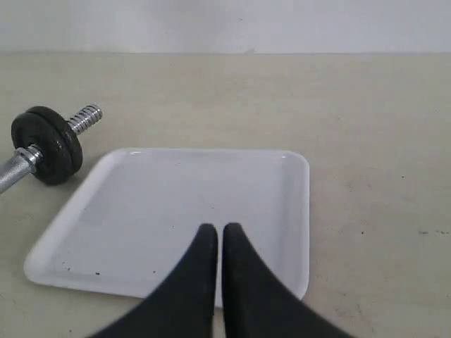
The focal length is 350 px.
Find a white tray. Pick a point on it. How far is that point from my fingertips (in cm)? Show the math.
Where the fingertips would meet: pixel (222, 246), depth ≈ 12.0 cm
White tray: pixel (127, 225), depth ≈ 36.1 cm
Ahead = object depth - fingertip depth = 36.1 - 12.0 = 24.1 cm
Right of the fingertips ≈ -10.0 cm
Down from the fingertips ≈ 4.2 cm
Straight-line distance = √(ahead² + right² + down²) = √(24.1² + (-10.0)² + 4.2²) = 26.4 cm
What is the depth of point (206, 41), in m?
0.697
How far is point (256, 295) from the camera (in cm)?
7.5
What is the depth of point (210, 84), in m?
0.599
